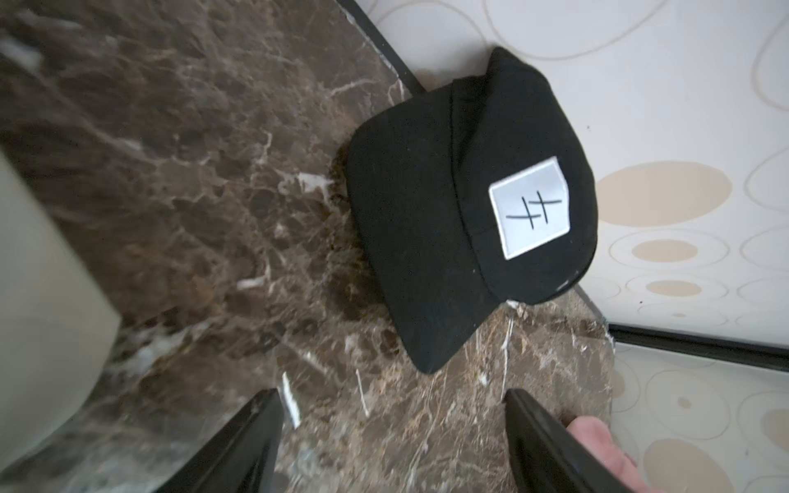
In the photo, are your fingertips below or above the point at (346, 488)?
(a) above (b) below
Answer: a
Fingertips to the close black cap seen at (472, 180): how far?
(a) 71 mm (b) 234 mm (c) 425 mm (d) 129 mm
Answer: d
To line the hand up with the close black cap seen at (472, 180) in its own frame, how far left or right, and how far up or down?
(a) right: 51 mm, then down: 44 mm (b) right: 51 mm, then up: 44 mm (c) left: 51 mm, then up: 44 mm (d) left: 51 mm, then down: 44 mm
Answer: b
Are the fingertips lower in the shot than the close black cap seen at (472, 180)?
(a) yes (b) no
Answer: a
